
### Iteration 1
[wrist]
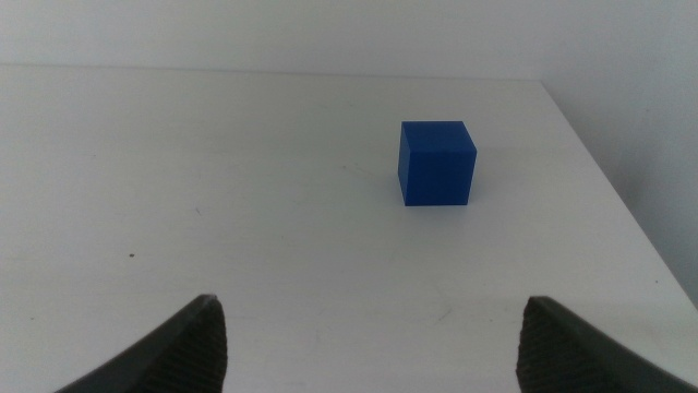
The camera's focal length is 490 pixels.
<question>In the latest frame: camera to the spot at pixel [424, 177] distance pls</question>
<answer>Approx. 383 millimeters</answer>

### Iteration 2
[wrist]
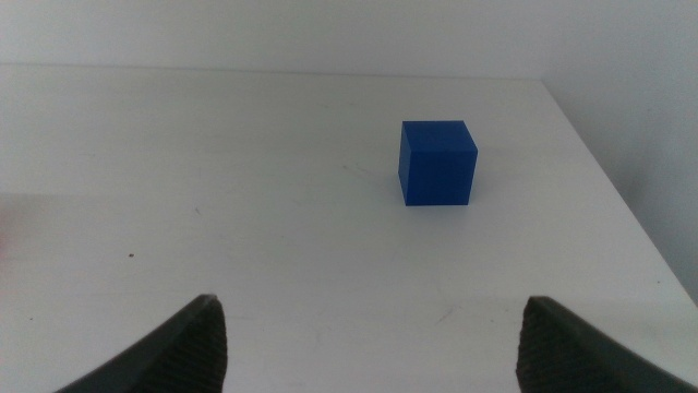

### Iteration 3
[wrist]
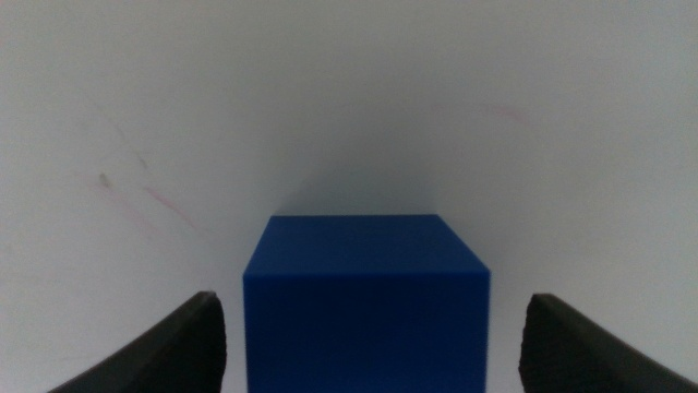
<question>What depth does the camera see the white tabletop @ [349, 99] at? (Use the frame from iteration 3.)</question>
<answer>Approx. 145 millimeters</answer>
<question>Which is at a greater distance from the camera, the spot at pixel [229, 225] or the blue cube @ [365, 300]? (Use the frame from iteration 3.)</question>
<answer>The spot at pixel [229, 225]</answer>
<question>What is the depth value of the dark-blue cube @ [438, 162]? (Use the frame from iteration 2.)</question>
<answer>Approx. 375 millimeters</answer>
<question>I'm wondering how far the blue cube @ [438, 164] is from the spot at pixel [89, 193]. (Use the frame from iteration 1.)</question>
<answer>Approx. 283 millimeters</answer>
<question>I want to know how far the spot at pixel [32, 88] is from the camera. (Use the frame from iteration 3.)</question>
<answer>Approx. 144 millimeters</answer>
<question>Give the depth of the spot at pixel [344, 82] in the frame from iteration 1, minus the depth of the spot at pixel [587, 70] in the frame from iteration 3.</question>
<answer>463 millimeters</answer>
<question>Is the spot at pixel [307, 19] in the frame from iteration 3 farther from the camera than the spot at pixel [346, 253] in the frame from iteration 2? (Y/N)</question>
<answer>N</answer>
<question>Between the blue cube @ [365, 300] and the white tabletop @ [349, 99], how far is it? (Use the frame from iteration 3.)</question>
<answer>Approx. 66 millimeters</answer>
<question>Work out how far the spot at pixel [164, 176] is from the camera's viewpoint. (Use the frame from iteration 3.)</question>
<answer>Approx. 149 millimeters</answer>
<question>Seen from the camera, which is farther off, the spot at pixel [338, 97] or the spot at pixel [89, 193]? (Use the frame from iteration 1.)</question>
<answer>The spot at pixel [338, 97]</answer>
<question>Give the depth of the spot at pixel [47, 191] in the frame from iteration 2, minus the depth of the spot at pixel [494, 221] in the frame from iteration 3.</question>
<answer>255 millimeters</answer>
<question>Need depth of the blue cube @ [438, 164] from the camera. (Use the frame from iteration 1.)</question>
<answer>Approx. 377 millimeters</answer>
